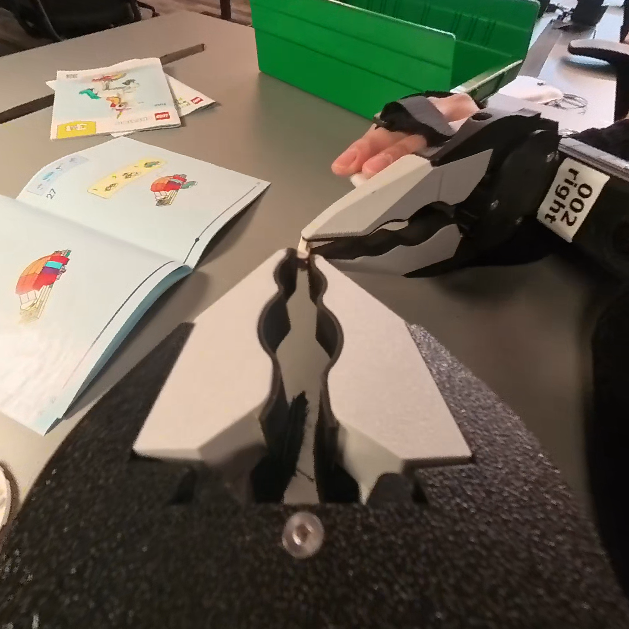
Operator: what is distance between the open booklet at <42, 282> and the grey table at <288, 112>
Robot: 32.7 centimetres
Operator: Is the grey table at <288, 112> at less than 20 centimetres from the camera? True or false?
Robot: false
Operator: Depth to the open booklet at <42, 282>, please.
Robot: 20.8 centimetres
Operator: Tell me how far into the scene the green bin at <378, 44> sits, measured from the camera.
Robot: 33.6 centimetres
